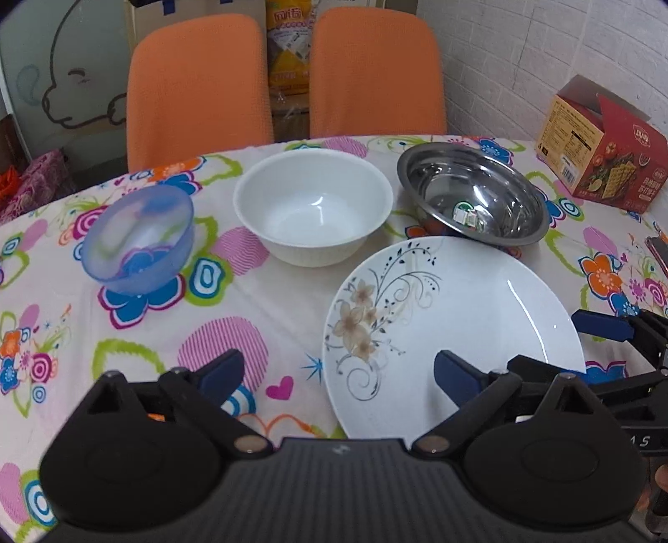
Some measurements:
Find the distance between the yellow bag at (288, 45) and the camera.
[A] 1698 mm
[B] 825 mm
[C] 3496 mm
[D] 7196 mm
[B]

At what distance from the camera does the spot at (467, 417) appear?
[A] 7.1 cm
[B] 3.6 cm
[A]

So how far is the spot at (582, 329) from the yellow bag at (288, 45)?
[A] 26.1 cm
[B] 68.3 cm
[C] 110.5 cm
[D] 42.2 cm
[C]

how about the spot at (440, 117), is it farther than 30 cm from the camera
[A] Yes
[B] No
[A]

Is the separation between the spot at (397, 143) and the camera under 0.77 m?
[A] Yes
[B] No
[A]

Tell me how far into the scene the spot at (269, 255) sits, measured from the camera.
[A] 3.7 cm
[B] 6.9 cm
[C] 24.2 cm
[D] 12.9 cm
[C]

